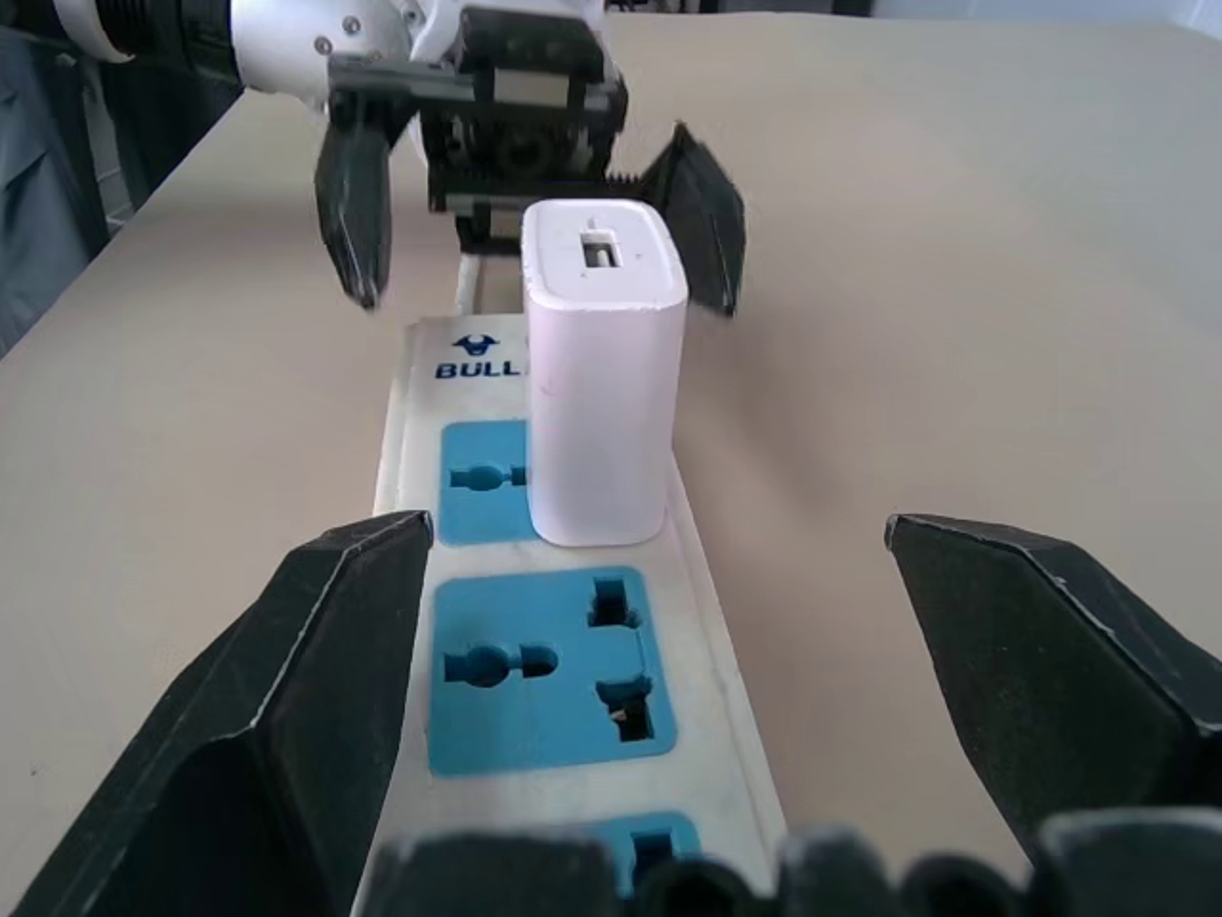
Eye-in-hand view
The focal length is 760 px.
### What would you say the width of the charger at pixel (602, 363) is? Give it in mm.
24

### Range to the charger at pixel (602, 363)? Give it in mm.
116

